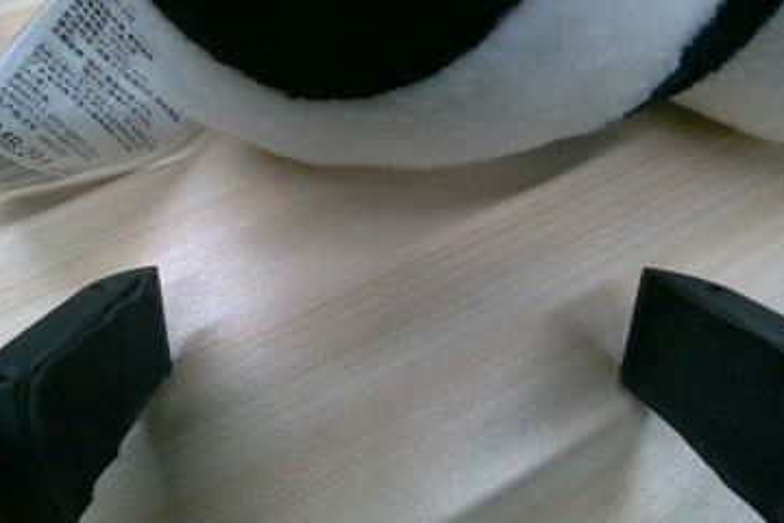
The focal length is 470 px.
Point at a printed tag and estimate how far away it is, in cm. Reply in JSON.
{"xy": [66, 114], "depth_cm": 9.3}
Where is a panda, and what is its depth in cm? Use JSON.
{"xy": [412, 83], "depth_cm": 6.0}
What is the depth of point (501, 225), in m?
0.112
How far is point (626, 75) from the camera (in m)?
0.064
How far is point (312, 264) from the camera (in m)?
0.108
